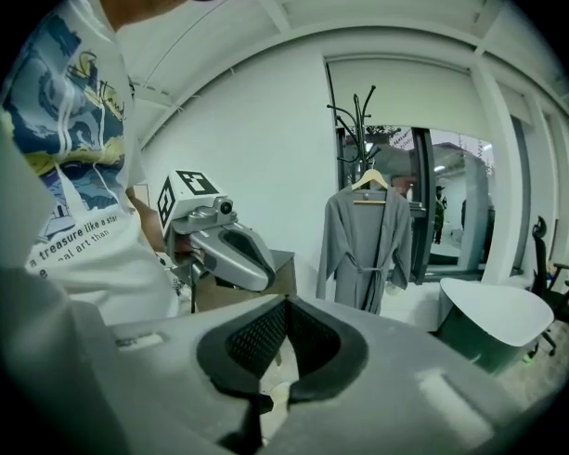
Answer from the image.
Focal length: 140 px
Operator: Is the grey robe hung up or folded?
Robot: Hung up
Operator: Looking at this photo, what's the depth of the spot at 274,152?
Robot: 1.030 meters
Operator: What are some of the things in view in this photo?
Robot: Grippers, robe, hanger, coat stand, table, office chair, person
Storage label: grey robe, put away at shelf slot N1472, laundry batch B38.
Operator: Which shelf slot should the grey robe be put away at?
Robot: N1472
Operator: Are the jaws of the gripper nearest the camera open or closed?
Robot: Open
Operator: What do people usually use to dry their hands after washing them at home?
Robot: A towel
